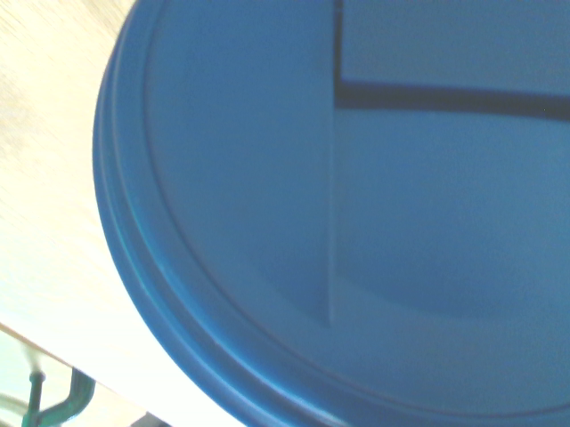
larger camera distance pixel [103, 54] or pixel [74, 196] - Pixel [74, 196]
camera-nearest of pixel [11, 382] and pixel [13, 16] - Pixel [13, 16]
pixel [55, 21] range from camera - 11 in
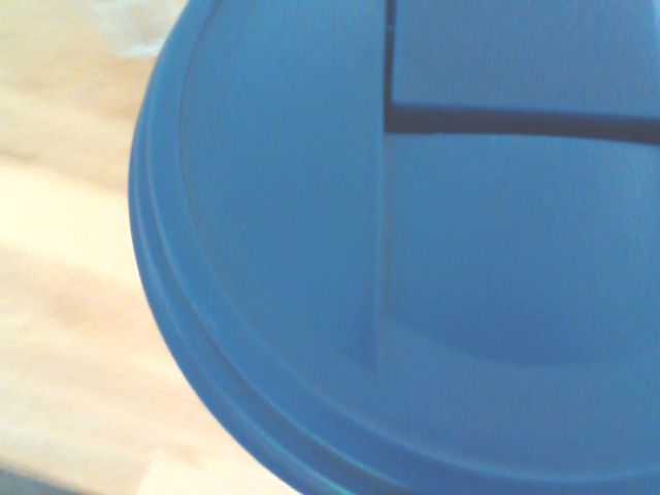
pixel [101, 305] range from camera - 17 in
